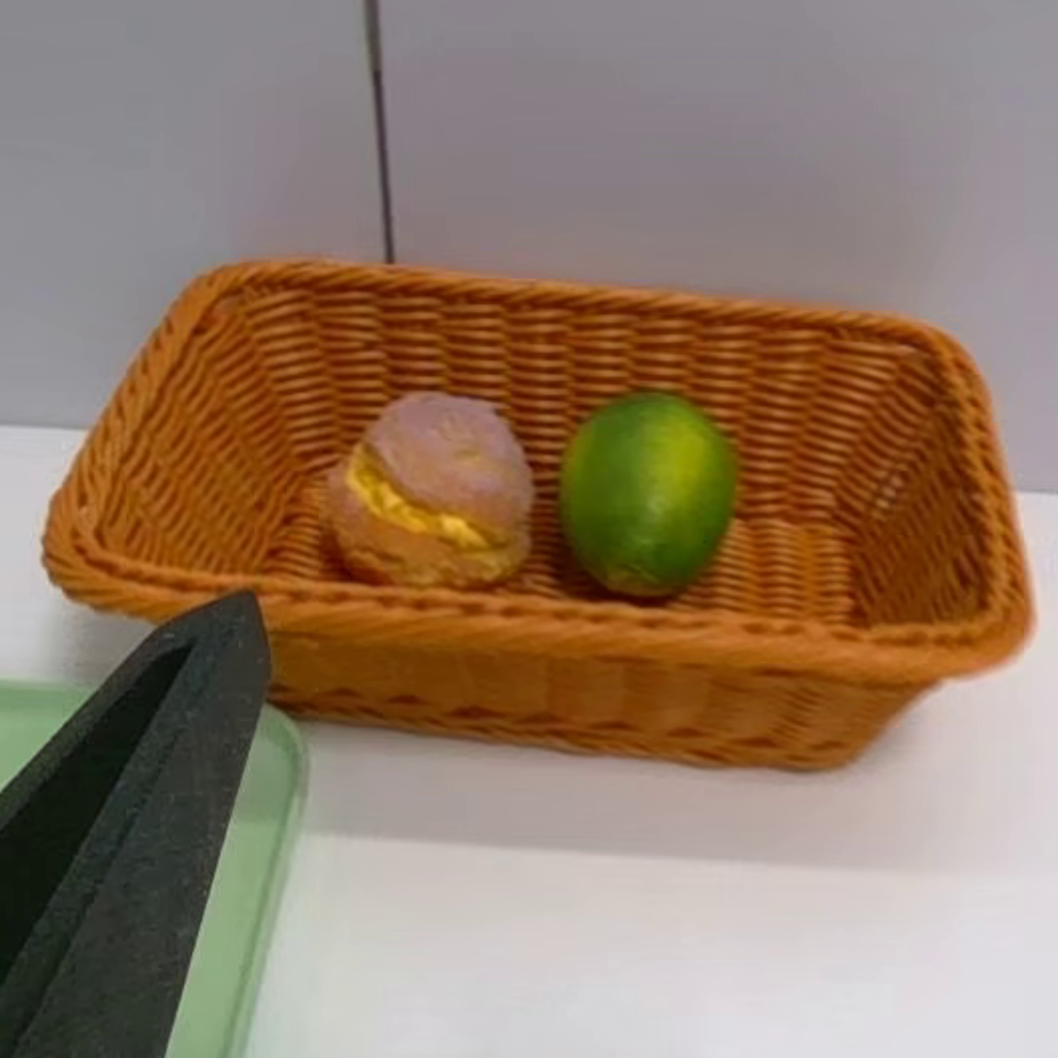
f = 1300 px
### Please tell me how long the orange basket is.
Options: 29.4 centimeters | 18.3 centimeters
29.4 centimeters

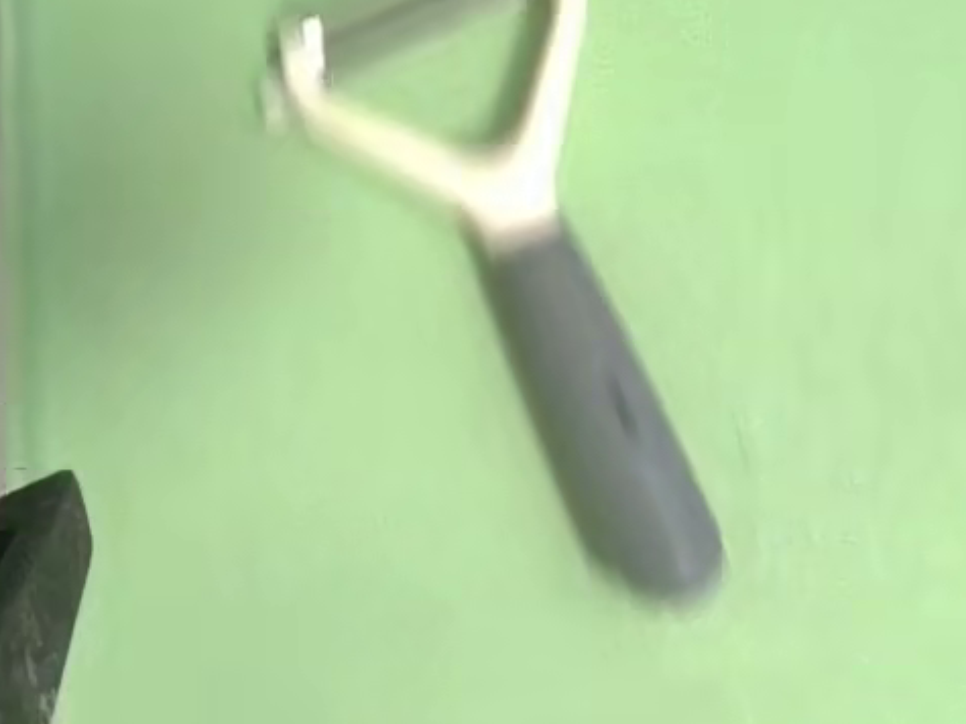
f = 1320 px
### Please tell me how long the grey handle is.
Options: 2.9 centimeters | 14.2 centimeters | 8.3 centimeters | 4.9 centimeters
8.3 centimeters

